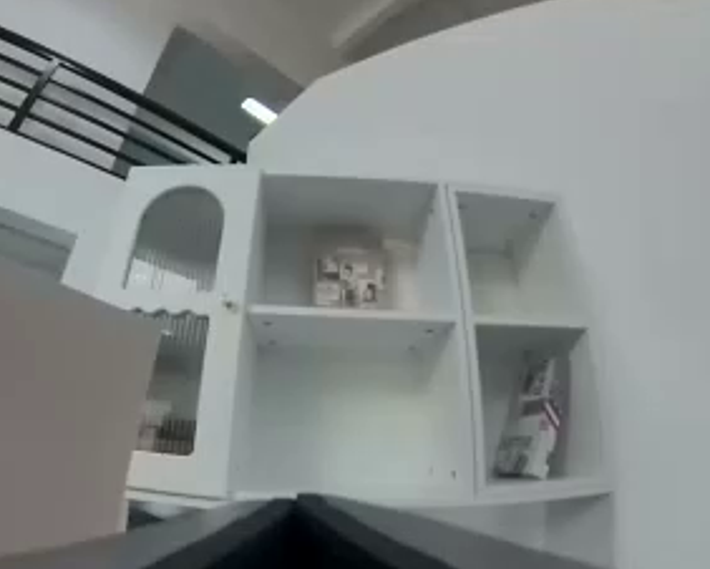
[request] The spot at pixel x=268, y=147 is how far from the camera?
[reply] Roughly 2.47m.
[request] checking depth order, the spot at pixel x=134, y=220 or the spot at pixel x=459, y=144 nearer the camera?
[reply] The spot at pixel x=134, y=220.
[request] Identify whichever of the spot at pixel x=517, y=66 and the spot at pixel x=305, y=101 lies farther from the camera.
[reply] The spot at pixel x=305, y=101.
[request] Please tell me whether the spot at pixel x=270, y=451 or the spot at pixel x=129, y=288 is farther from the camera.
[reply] The spot at pixel x=270, y=451.
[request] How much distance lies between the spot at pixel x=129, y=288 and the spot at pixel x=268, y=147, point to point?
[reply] Roughly 2.08m.
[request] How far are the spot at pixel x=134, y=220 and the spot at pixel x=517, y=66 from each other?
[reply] Roughly 1.40m.
